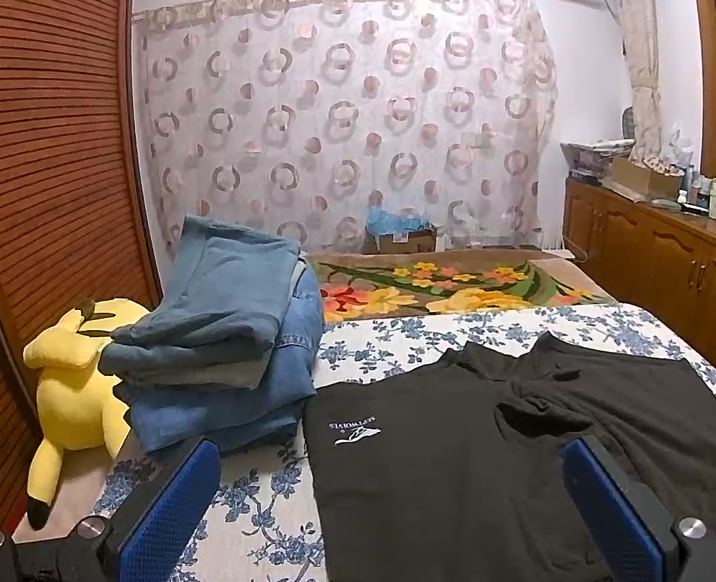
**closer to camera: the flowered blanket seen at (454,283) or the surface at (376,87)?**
the flowered blanket seen at (454,283)

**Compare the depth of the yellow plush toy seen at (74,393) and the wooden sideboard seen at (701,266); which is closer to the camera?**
the yellow plush toy

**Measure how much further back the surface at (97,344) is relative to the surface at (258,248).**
17.3 cm

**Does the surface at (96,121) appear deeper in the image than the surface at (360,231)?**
no

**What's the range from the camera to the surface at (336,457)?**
31.3 cm

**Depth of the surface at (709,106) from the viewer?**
127.5 cm

